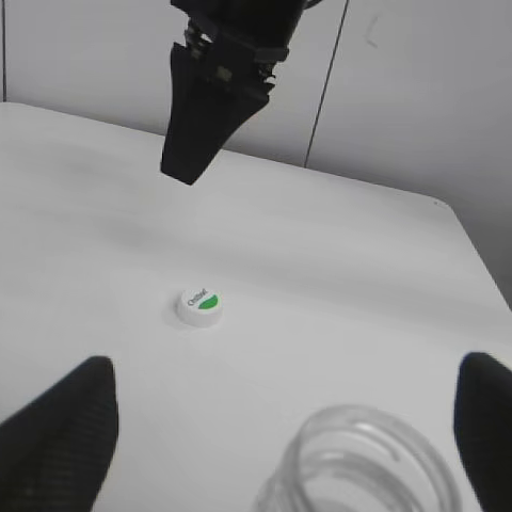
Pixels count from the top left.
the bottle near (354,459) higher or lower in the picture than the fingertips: lower
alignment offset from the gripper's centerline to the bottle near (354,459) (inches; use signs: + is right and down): +1.7, +6.0
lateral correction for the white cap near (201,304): left
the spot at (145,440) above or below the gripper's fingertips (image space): below
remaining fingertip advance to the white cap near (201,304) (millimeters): 234
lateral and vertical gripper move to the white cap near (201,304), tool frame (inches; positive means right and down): -2.3, +4.2
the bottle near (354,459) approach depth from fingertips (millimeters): 135
